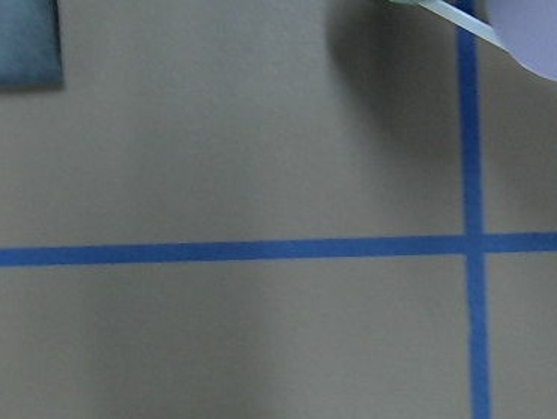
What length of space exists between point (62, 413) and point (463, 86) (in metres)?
0.275

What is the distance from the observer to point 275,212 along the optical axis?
369mm

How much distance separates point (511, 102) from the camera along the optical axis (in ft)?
1.210

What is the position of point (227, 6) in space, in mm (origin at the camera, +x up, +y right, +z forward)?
(108, -27, 380)

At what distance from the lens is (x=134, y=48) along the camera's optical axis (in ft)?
1.247

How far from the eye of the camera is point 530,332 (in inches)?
14.10

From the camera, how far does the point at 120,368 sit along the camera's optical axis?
1.200 feet

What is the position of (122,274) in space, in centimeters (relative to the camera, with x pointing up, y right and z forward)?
(-3.5, -8.4, 37.0)

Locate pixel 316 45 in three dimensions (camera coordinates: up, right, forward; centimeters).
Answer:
(8.6, 2.0, 37.6)

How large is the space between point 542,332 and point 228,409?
168mm

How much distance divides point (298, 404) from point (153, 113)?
17.3cm

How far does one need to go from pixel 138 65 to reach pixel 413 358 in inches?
8.42

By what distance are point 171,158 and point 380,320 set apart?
14.0cm

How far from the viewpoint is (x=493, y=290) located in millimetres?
361

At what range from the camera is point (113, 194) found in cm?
37.4

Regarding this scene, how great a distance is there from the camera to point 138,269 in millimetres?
370

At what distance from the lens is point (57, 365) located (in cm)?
36.7

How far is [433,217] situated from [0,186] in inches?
9.16
